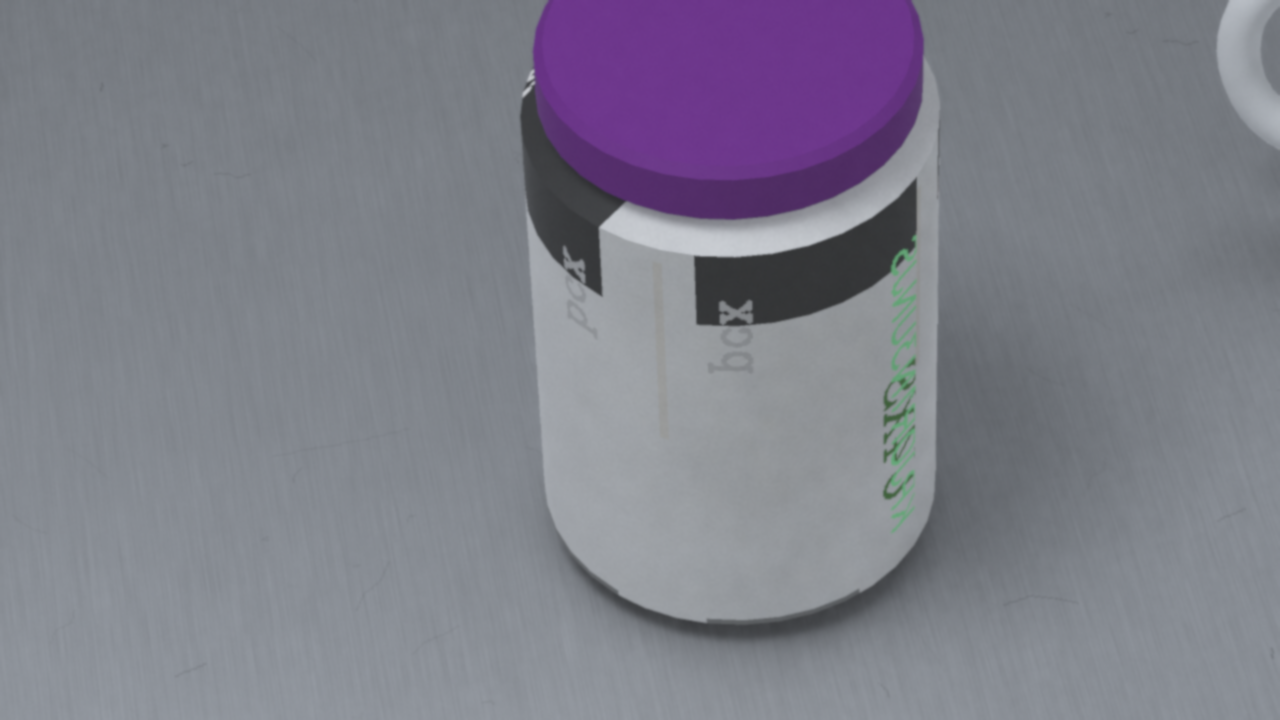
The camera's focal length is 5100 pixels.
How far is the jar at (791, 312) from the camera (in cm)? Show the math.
Actual size ≈ 8.5 cm
Opposite edges: (533, 312), (936, 312)
Apparent size = 936 − 533 = 403 px
Distance = focal length × actual size ÷ apparent size = 5100 × 8.5 ÷ 403 = 107.6 cm
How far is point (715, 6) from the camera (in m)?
1.05
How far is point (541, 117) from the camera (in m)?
1.05
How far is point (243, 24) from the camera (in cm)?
125.9
